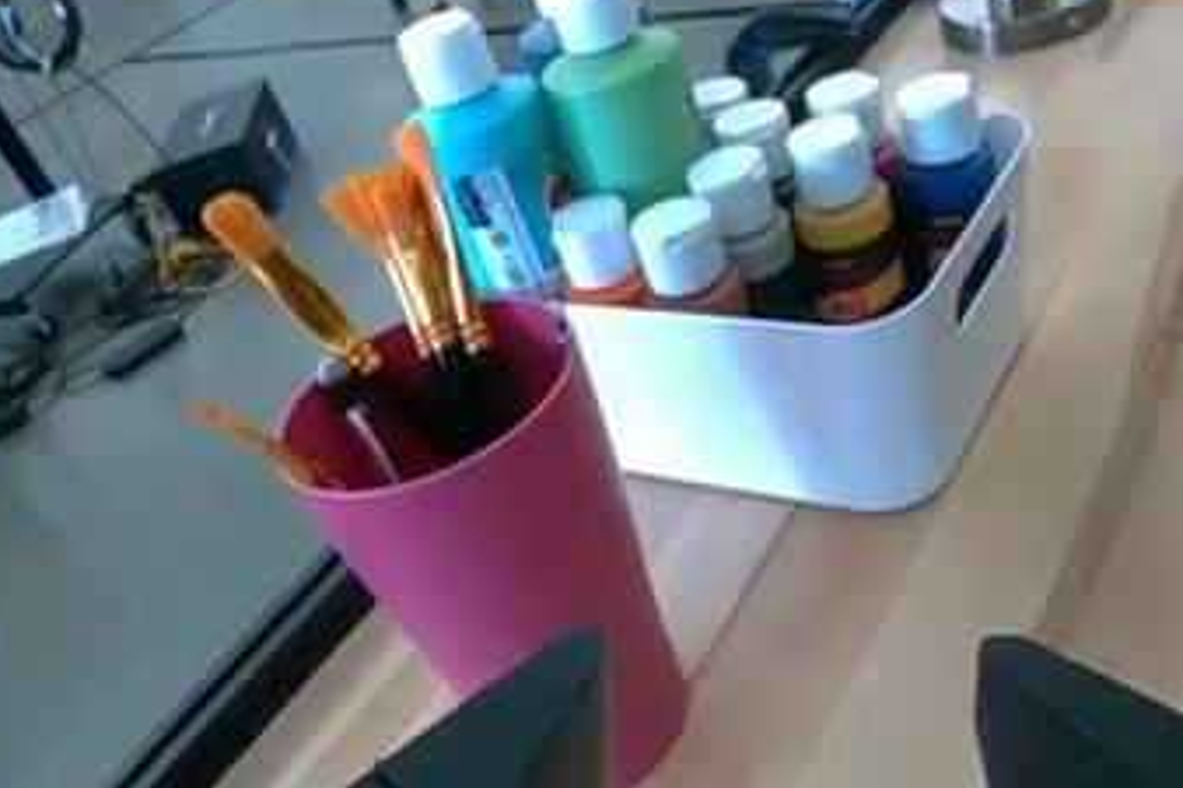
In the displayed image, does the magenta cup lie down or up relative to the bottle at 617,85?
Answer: down
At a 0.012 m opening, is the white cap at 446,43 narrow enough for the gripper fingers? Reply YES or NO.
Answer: NO
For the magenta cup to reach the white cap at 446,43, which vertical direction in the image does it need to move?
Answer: up
